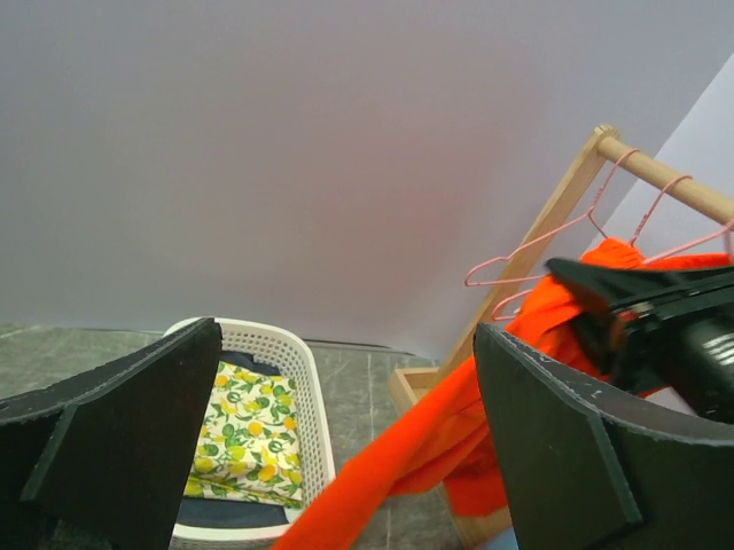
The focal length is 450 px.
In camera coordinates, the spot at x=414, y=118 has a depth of 68.7 cm.
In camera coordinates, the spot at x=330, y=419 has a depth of 77.7 cm.
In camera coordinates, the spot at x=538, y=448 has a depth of 9.5 cm.
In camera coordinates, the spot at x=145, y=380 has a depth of 9.9 cm.
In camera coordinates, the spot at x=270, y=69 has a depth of 58.9 cm.
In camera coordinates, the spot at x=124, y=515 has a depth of 9.1 cm.
